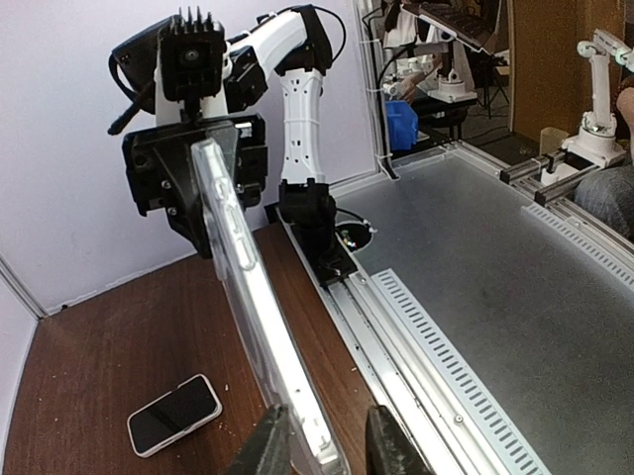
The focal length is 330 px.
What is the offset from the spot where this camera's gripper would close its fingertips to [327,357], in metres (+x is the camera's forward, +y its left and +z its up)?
(0.358, -0.001, -0.101)

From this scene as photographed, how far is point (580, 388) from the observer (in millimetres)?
317

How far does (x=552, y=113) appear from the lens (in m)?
2.132

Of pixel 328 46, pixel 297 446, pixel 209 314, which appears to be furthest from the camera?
pixel 209 314

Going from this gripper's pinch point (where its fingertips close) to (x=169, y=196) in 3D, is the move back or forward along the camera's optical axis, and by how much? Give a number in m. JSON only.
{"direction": "forward", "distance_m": 0.112}

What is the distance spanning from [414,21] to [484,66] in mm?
3199

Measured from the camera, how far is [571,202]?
596mm

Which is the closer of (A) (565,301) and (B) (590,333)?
(B) (590,333)

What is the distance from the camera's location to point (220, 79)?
172 mm

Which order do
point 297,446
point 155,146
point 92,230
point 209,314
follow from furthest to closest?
point 92,230
point 209,314
point 155,146
point 297,446

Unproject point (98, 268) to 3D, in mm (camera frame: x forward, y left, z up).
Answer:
(701, 568, -52)

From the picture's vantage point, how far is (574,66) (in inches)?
68.48

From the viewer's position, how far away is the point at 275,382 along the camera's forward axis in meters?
0.097

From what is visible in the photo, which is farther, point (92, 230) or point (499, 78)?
point (499, 78)

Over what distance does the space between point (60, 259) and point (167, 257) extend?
11.43 inches

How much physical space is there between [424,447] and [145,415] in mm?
389

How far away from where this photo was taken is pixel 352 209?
2.377ft

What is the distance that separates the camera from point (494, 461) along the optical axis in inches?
11.33

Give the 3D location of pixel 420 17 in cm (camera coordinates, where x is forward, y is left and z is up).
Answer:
(51.8, -18.1, 44.1)

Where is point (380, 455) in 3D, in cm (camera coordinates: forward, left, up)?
(6.5, -1.2, -4.7)

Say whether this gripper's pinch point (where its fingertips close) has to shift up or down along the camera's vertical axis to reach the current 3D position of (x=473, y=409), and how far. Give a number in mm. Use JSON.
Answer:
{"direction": "down", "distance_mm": 142}

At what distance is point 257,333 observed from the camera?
10.3cm

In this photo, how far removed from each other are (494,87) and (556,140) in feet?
5.840

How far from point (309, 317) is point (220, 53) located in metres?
0.421

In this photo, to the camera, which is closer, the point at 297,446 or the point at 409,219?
the point at 297,446

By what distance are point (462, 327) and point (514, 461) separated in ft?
0.673

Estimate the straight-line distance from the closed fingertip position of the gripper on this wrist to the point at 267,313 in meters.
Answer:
0.039
